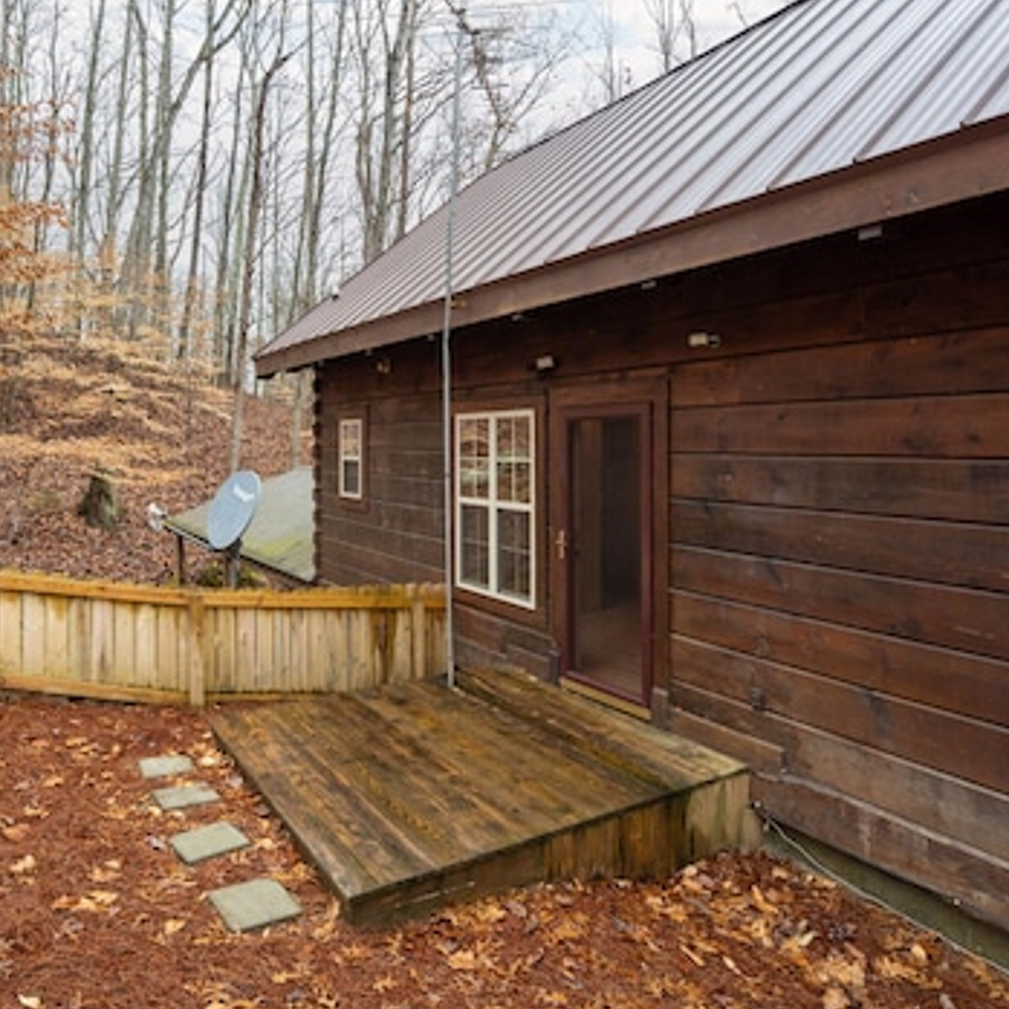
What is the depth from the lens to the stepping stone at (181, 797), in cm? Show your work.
Edge pixels: (155, 800), (216, 791)
Actual span across the line of sight: about 30.2 cm
Span in pixels = sqrt((216 - 155)^2 + (800 - 791)^2) = 62 px
Focal length: about 880 px
Depth = focal length * actual span / span in pixels = 880 * 30.2 / 62 = 428.6 cm
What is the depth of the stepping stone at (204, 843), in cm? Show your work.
Edge pixels: (175, 853), (241, 831)
Actual span across the line of sight: about 30.4 cm
Span in pixels = sqrt((241 - 175)^2 + (853 - 831)^2) = 70 px
Depth = focal length * actual span / span in pixels = 880 * 30.4 / 70 = 382.2 cm
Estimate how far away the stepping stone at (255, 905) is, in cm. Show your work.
Edge pixels: (218, 915), (292, 894)
Actual span across the line of sight: about 29.1 cm
Span in pixels = sqrt((292 - 218)^2 + (915 - 894)^2) = 77 px
Depth = focal length * actual span / span in pixels = 880 * 29.1 / 77 = 332.6 cm
